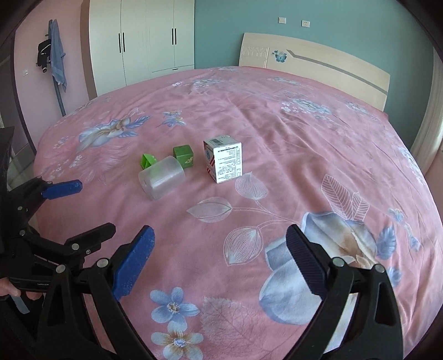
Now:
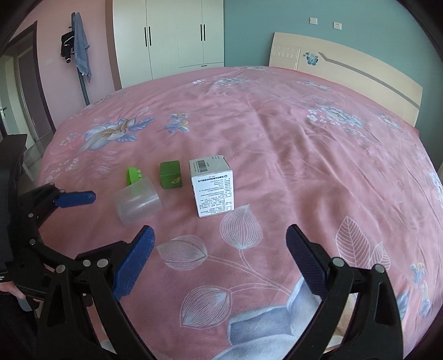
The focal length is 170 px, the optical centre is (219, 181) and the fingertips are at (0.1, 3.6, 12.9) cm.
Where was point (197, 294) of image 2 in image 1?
[233, 236]
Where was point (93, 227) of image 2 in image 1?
[118, 207]
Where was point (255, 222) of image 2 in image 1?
[260, 182]
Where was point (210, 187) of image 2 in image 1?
[226, 156]
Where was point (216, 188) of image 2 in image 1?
[230, 157]
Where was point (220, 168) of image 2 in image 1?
[231, 142]
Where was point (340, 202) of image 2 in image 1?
[319, 166]
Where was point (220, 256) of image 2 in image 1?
[242, 206]
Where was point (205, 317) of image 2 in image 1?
[245, 252]
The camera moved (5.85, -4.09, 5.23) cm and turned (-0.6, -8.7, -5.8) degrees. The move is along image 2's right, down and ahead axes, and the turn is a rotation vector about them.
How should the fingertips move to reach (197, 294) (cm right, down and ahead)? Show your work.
In image 1: (233, 236)
Lens distortion: too large to triangulate
Depth ~ 13.0 cm
Right of the camera ~ -2.1 cm
Down from the camera ~ 10.4 cm
From the fingertips = (right, down, depth) - fingertips = (-2.1, 10.4, 13.0) - (0.1, 3.6, 12.9) = (-2.2, 6.8, 0.1) cm
Between the fingers? no
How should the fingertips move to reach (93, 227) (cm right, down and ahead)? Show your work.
In image 1: (118, 207)
Lens distortion: too large to triangulate
Depth ~ 17.9 cm
Right of the camera ~ -17.4 cm
Down from the camera ~ 6.3 cm
From the fingertips = (right, down, depth) - fingertips = (-17.4, 6.3, 17.9) - (0.1, 3.6, 12.9) = (-17.5, 2.7, 5.0) cm
Between the fingers? no
